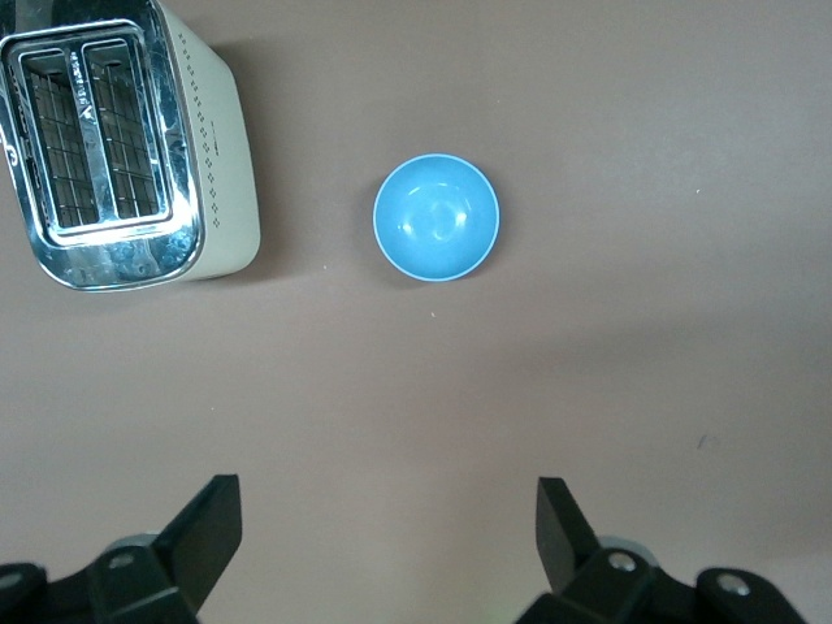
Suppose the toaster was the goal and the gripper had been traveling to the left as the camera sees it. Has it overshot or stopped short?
Stopped short.
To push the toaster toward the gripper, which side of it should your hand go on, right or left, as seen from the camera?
Left.
